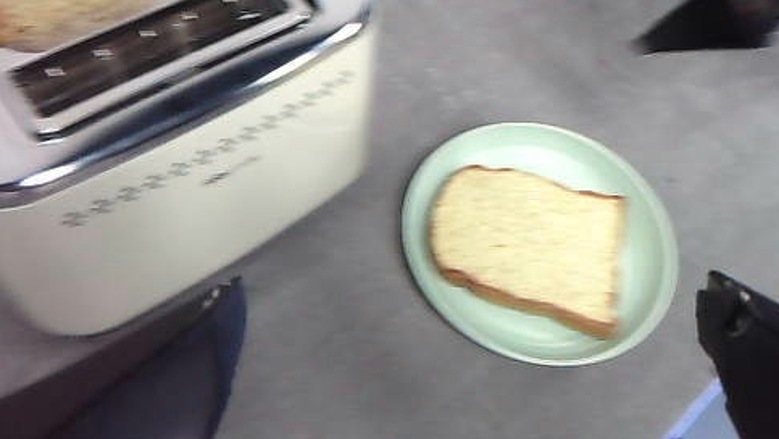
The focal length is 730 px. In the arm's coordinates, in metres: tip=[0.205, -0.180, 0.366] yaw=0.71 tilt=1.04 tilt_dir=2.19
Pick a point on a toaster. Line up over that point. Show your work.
Toaster: at (187, 184)
Spot straight below the gripper: below the picture
Offset right in the picture ≈ -0.123 m
Offset up in the picture ≈ 0.172 m
Picture right, in the arm's axes = (cos(yaw), sin(yaw)) = (cos(0.71), sin(0.71)) = (0.758, 0.652)
Picture up, in the arm's axes = (-sin(yaw), cos(yaw)) = (-0.652, 0.758)
Move = offset right × picture right + offset up × picture up = -0.123 × (0.758, 0.652) + 0.172 × (-0.652, 0.758) = (-0.205, 0.050) m
Target = tip + move = (0.205, -0.180) + (-0.205, 0.050) = (0.000, -0.130) m
Distance to move = √((-0.205)² + 0.050²) = 0.211 m
Already lined up (within 0.02 m)? 0.211 ≥ 0.02, so no
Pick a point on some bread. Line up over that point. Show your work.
Bread: at (529, 246)
Spot straight below the gripper: below the picture
Offset right in the picture ≈ 0.092 m
Offset up in the picture ≈ 0.219 m
Picture right, in the arm's axes = (cos(yaw), sin(yaw)) = (cos(0.71), sin(0.71)) = (0.758, 0.652)
Picture up, in the arm's axes = (-sin(yaw), cos(yaw)) = (-0.652, 0.758)
Move = offset right × picture right + offset up × picture up = 0.092 × (0.758, 0.652) + 0.219 × (-0.652, 0.758) = (-0.073, 0.226) m
Target = tip + move = (0.205, -0.180) + (-0.073, 0.226) = (0.132, 0.046) m
Distance to move = √((-0.073)² + 0.226²) = 0.237 m
Already lined up (within 0.02 m)? 0.237 ≥ 0.02, so no
